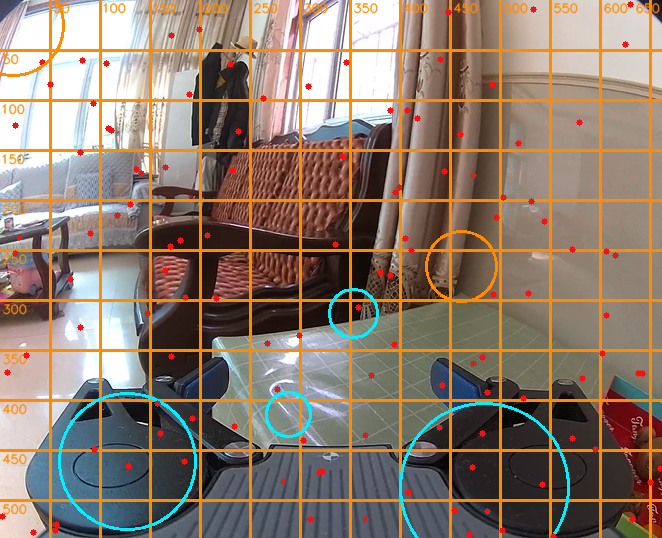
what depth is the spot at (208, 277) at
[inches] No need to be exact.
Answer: 23 inches
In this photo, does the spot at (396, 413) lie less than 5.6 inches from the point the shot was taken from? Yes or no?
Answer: no
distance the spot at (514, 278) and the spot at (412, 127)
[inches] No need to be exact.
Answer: 15 inches
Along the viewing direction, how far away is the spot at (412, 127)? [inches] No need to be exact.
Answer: 23 inches
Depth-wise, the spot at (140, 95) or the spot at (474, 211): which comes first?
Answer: the spot at (474, 211)
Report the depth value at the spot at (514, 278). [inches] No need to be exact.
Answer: 23 inches
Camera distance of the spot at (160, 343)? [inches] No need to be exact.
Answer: 23 inches
